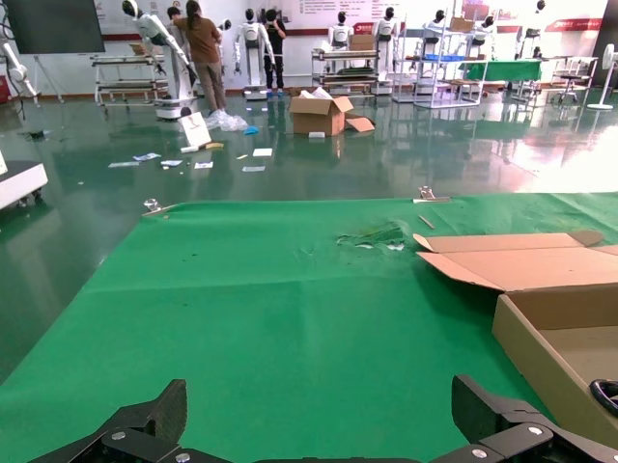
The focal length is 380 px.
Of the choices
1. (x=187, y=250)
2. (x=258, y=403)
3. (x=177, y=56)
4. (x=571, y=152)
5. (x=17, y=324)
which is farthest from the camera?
(x=177, y=56)

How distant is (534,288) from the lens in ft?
1.489

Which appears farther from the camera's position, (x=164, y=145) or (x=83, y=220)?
(x=164, y=145)

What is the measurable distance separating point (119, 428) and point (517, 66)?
5.769m

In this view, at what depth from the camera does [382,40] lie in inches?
204.12

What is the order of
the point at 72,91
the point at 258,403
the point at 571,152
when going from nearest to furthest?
the point at 258,403 → the point at 571,152 → the point at 72,91

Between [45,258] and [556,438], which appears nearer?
[556,438]

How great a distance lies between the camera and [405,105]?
5.127 meters

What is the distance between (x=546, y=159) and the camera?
3.165 metres

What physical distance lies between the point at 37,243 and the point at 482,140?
372.5 cm

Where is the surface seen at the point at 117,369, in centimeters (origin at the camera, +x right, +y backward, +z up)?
(-21.4, -42.6, -15.9)

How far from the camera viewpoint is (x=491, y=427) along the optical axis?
5.28 inches

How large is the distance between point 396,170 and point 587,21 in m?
4.962

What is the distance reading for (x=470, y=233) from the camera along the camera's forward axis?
705 mm

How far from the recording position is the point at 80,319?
0.507m

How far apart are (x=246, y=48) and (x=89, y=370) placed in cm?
578.9

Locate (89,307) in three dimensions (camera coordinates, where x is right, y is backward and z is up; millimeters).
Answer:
(-306, -530, -110)

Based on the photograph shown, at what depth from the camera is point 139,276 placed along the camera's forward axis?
59.5 centimetres

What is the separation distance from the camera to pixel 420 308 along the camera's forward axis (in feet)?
1.667

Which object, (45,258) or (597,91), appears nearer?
(45,258)

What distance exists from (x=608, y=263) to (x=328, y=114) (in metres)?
3.611

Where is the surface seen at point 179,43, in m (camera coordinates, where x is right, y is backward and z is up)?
(-1.553, -4.588, 2.270)

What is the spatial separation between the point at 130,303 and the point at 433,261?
1.441 feet
